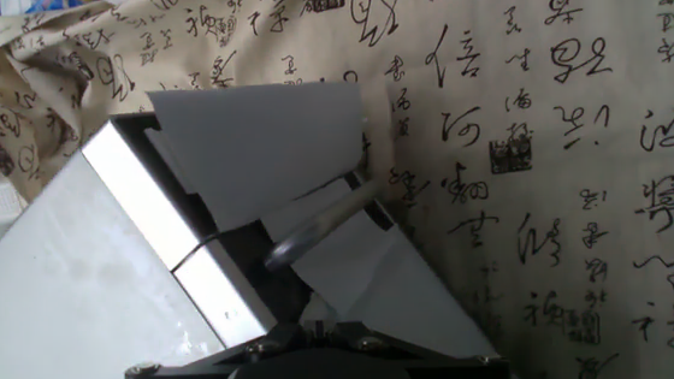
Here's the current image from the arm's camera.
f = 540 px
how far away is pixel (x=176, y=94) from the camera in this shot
29.2cm.

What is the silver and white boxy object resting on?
A cloth with Chinese calligraphy

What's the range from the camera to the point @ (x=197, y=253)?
26.0cm.

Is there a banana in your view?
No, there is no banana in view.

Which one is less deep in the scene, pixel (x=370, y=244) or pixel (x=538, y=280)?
Pixel (x=370, y=244).

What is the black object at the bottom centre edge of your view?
Your gripper

